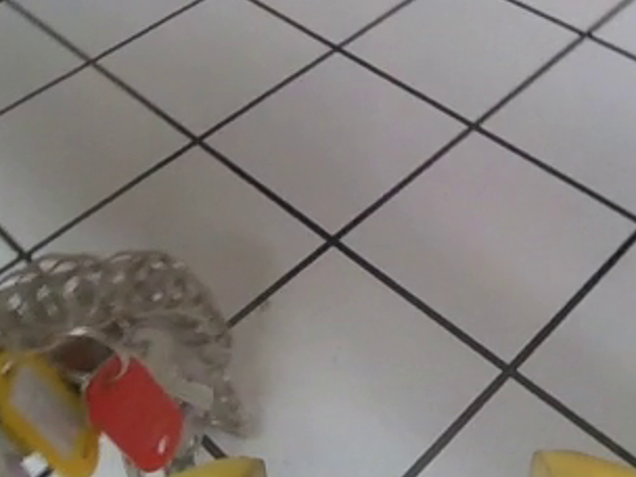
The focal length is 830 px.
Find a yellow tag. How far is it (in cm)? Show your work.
Location: (40, 413)
Edge pixels: (16, 440), (71, 389)
Apparent size = sqrt((71 - 16)^2 + (440 - 389)^2) = 75 px
Real size ≈ 2.1 cm
Depth = focal length * real size / apparent size = 830 * 2.1 / 75 = 23.2 cm
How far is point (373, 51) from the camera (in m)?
0.47
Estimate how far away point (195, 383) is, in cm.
29.1
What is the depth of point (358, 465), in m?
0.30
